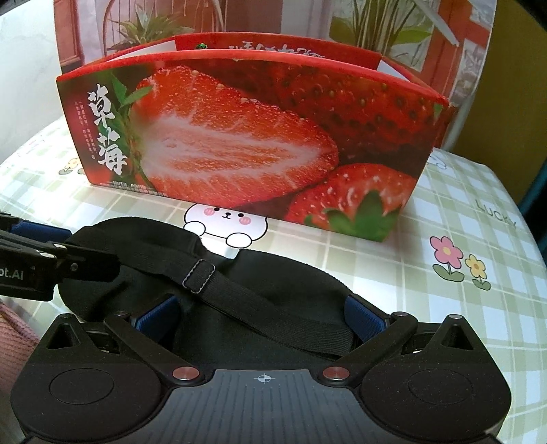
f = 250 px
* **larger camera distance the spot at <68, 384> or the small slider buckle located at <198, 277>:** the small slider buckle located at <198, 277>
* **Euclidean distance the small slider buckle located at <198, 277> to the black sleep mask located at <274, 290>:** 44 mm
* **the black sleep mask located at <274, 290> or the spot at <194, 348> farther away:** the black sleep mask located at <274, 290>
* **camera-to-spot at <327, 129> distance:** 140 mm
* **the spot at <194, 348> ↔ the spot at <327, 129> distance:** 146 mm
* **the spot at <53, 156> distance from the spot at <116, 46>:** 437 mm
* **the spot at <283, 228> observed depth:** 204 mm
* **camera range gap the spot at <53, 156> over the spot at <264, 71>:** 158 mm
